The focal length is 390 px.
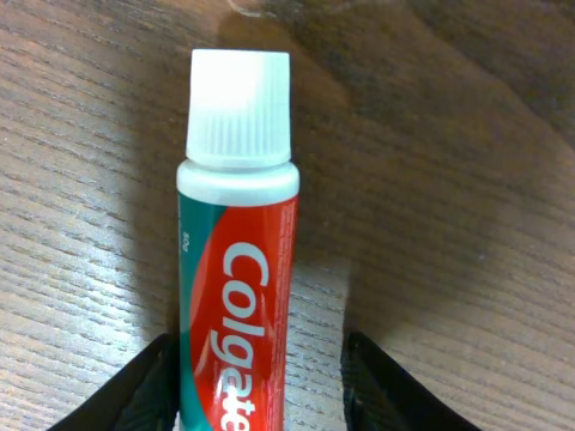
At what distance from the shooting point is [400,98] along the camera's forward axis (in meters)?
0.08

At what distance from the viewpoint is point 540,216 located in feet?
0.29

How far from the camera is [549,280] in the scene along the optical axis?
95 mm

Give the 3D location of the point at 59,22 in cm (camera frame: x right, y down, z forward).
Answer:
(-4.3, -3.7, 6.9)

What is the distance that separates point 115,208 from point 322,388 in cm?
6.8

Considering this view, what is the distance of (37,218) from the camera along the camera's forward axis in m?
0.08

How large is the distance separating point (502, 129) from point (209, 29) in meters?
0.06

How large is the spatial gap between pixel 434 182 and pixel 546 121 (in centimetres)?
2.4

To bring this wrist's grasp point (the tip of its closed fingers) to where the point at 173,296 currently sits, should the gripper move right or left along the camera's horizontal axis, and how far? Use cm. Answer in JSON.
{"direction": "left", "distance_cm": 1.7}

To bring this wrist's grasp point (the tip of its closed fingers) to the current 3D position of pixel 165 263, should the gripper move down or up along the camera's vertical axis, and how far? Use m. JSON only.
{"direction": "up", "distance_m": 0.023}

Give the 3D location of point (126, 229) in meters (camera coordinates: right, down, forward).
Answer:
(-0.036, 0.003, 0.084)

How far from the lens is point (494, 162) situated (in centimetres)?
8.5

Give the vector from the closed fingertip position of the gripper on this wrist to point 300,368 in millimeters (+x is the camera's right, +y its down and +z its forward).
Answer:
(13, 5, 4)

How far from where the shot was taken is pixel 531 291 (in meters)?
0.10

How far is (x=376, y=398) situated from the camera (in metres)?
0.07

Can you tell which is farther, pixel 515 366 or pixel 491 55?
pixel 515 366

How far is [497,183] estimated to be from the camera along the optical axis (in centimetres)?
8.6

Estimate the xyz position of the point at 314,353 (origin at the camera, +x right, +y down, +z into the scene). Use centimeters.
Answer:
(0.6, 3.4, 9.8)

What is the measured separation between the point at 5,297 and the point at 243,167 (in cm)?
7.2

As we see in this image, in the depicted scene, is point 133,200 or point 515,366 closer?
point 133,200

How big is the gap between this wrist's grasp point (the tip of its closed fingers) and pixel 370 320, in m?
0.03

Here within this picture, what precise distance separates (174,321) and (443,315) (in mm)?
65

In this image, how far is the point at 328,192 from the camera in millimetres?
84

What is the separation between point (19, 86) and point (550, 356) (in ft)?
0.45
